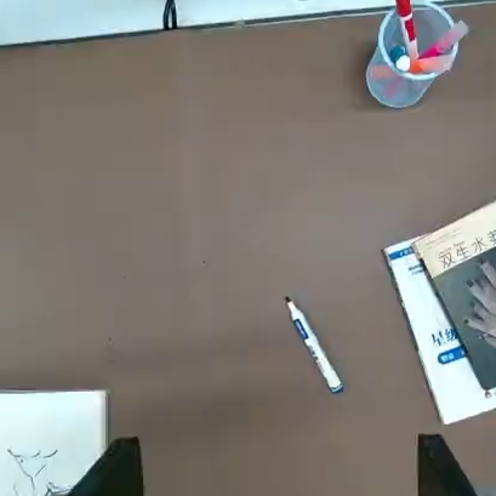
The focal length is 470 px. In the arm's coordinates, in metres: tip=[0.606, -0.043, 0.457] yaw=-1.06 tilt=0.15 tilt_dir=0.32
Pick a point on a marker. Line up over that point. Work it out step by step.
Marker: pixel (306, 332)
Where the gripper would land: (294, 326)
Offset right in the image: about 0.014 m
Offset up in the image: about -0.008 m
Image right, in the arm's axes = (cos(yaw), sin(yaw)) = (cos(-1.06), sin(-1.06)) = (0.489, -0.872)
Image up, in the arm's axes = (-sin(yaw), cos(yaw)) = (0.872, 0.489)
Move = offset right * image right + offset up * image up = 0.014 * (0.489, -0.872) + (-0.008) * (0.872, 0.489) = (0.000, -0.016) m
Target = tip + move = (0.606, -0.043) + (0.000, -0.016) = (0.606, -0.059) m
Length of the move = sqrt(0.000^2 + (-0.016)^2) = 0.016 m
Lined up to begin with (within 0.02 m)? 0.016 < 0.02, so yes
